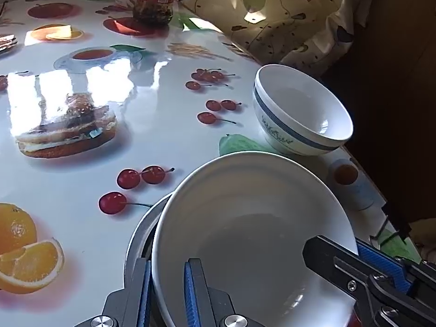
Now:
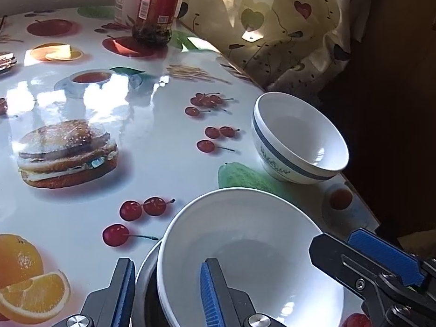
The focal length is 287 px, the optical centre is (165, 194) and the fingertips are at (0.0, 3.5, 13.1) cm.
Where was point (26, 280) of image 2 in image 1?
[19, 248]
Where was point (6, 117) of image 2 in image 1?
[5, 93]
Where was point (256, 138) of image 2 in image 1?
[257, 109]
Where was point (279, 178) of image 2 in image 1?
[282, 149]
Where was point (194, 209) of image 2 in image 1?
[194, 182]
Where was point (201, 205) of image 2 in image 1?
[202, 176]
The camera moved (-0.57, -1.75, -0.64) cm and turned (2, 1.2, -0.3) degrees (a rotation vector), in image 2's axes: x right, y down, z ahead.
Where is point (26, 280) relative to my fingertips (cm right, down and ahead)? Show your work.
In image 1: (19, 248)
Lens distortion: too large to triangulate
Depth ~ 17.5 cm
Right of the camera ~ -9.6 cm
Down from the camera ~ 5.9 cm
From the fingertips = (right, down, depth) - fingertips = (-9.6, 5.9, 17.5) - (0.0, 3.5, 13.1) = (-9.6, 2.4, 4.4) cm
If I closed now, would that point be between the fingertips? no
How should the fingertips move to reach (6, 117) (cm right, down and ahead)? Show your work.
In image 1: (5, 93)
Lens distortion: too large to triangulate
Depth ~ 26.0 cm
Right of the camera ~ -16.6 cm
Down from the camera ~ -8.0 cm
From the fingertips = (right, down, depth) - fingertips = (-16.6, -8.0, 26.0) - (0.0, 3.5, 13.1) = (-16.6, -11.5, 12.9) cm
If I closed now, would that point be between the fingertips? no
